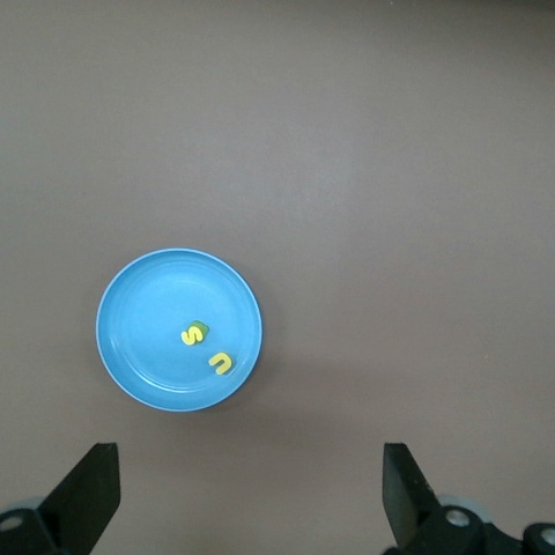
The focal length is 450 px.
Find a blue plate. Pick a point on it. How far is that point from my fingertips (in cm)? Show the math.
Where the fingertips would meet: at (252, 452), depth ≈ 16.4 cm
Blue plate: at (174, 288), depth ≈ 55.2 cm
Forward = object depth - fingertip depth = 55.2 - 16.4 = 38.8 cm
Right of the fingertips ≈ -12.1 cm
Down from the fingertips ≈ -5.5 cm
Distance = √(forward² + right² + down²) = √(38.8² + (-12.1)² + (-5.5)²) = 41.0 cm
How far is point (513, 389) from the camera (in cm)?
57.7
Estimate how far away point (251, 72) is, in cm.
54.1
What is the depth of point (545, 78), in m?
0.550
